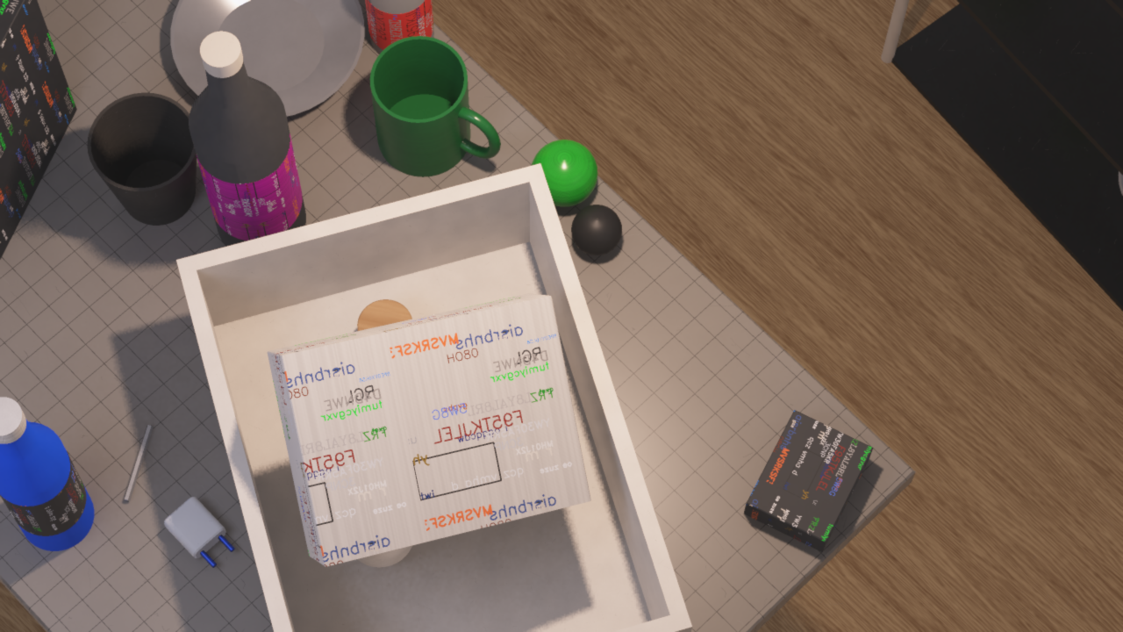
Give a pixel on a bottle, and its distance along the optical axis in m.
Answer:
[41,483], 1.907 m

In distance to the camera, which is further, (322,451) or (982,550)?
(982,550)

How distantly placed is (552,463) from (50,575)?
0.424m

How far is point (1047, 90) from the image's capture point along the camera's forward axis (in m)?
2.946

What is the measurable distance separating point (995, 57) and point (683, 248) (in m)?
0.482

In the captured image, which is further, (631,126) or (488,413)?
(631,126)

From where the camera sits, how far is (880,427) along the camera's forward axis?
3.066 meters

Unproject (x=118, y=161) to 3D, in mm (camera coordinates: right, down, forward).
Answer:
(-372, -130, 2137)

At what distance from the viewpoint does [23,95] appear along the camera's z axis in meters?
2.057

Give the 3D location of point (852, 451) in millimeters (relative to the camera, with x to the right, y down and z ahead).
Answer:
(234, 109, 2047)

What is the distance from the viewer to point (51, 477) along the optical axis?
1911 mm

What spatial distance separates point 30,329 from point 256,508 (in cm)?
31.0

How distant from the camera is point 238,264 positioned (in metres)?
2.017

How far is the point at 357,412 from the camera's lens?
1.886m

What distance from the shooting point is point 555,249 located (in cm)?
201.3

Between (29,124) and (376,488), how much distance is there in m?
0.461

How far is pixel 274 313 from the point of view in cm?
211.6

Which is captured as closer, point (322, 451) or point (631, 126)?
point (322, 451)
